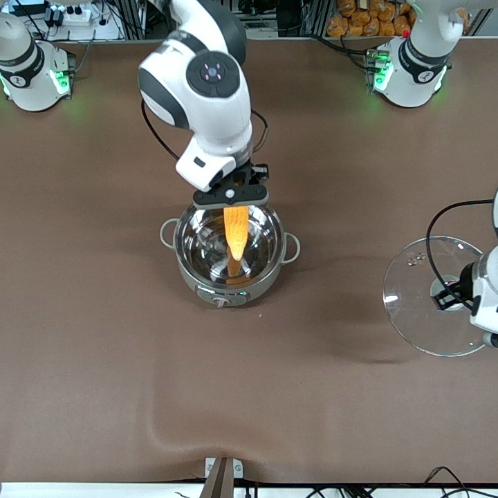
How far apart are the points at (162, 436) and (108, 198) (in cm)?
59.5
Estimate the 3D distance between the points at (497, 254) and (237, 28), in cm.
47.1
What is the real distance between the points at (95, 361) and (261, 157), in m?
0.66
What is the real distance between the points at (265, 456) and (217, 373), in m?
0.20
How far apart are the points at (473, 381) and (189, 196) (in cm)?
79.0
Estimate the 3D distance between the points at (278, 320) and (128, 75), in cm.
81.6
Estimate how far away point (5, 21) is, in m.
1.05
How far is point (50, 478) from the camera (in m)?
0.96
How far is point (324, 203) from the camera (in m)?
1.16
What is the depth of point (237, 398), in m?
1.00
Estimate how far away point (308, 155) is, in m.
1.21
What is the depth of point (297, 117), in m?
1.26
